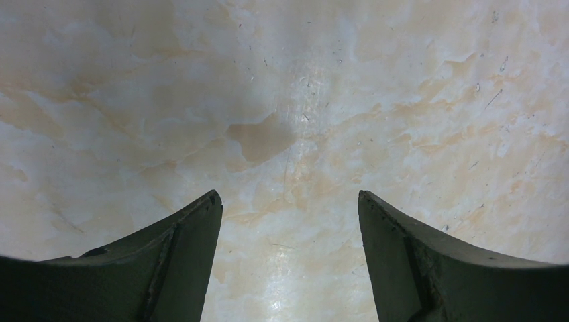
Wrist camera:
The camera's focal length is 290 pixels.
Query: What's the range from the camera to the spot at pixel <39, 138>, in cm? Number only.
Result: 13.6
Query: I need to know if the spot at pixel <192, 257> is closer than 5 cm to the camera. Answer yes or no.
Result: no
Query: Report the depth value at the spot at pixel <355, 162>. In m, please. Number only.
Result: 0.202
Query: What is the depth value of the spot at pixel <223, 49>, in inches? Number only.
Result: 5.8
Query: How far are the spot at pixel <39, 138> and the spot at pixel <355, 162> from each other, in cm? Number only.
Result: 17.7
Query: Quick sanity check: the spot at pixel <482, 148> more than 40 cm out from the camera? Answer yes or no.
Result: no
